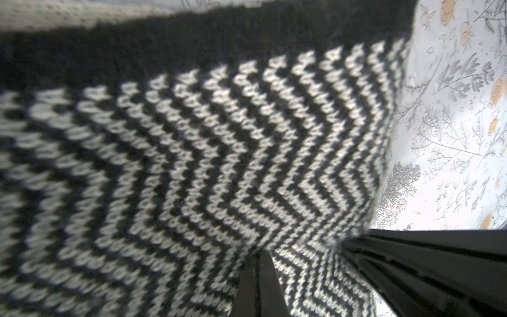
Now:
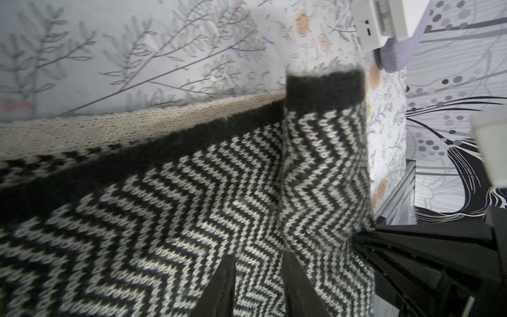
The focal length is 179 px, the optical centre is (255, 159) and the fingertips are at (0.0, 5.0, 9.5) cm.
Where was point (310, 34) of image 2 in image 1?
[452, 22]
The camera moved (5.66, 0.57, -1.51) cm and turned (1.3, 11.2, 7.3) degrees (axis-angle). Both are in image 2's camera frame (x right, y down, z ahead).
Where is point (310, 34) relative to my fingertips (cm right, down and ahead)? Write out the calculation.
Same point in image 1: (452, 22)
Lens distortion: small
With the camera's turn undone = (452, 22) rotated by (-1.3, -11.2, -7.3) degrees = (371, 31)
Disparity in x = 371 - 310 = 61 px
Pixels from centre = 371 - 255 = 116 px
Depth = (focal length * move right - pixels from centre * move ahead) / disparity = (179 * 5.66 - 116 * (-1.51)) / 61 = (1013.14 - (-175.16)) / 61 = 1188.3 / 61 = 19.5 cm
Right of the camera ≈ 6.0 cm
Down from the camera ≈ -12.7 cm
From the fingertips = (right, down, depth) - fingertips = (6.0, -12.7, 19.5) - (0.0, 5.0, 9.5) = (6.0, -17.7, 10.0) cm
Between the fingers? no
